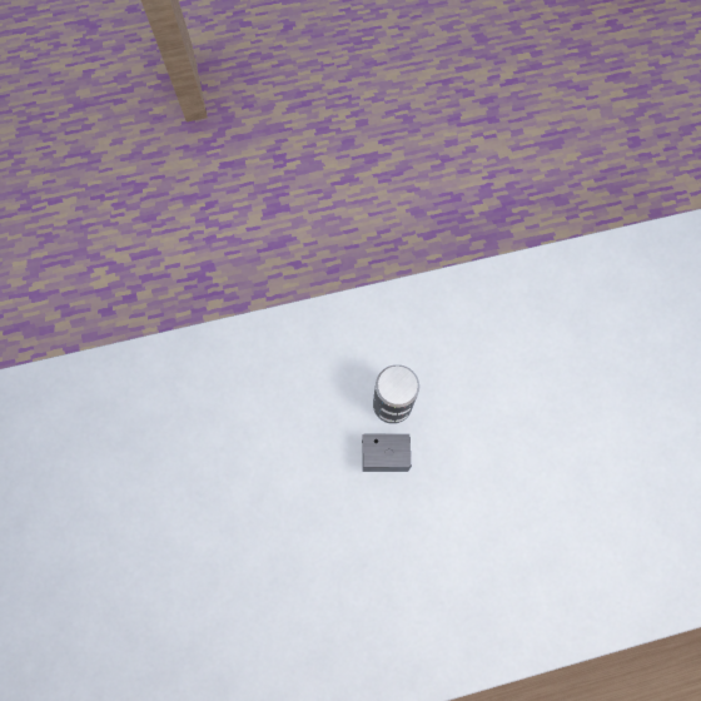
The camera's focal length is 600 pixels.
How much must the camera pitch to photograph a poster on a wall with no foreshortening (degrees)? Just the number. 71
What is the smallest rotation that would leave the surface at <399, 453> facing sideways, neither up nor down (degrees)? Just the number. 89
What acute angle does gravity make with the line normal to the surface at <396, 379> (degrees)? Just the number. 0
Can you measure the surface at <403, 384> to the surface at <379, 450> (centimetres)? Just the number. 11.5
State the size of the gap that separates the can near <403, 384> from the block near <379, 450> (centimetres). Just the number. 2.6
